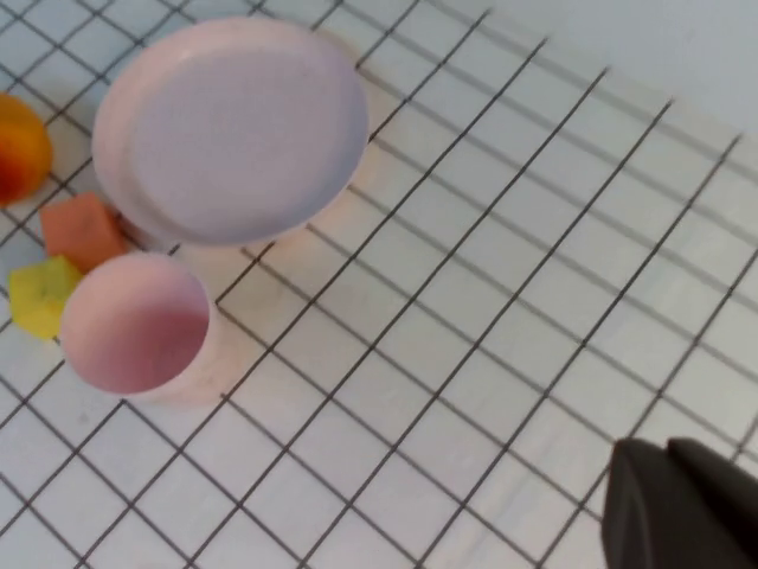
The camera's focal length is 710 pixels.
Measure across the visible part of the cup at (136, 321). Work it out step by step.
Real span ≈ 8.2 cm
Opposite edges: (71, 365), (198, 280)
Apparent span = √((198 − 71)² + (365 − 280)²) = 153 px
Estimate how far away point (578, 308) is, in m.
0.457
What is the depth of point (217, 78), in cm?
54.3
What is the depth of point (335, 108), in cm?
52.0
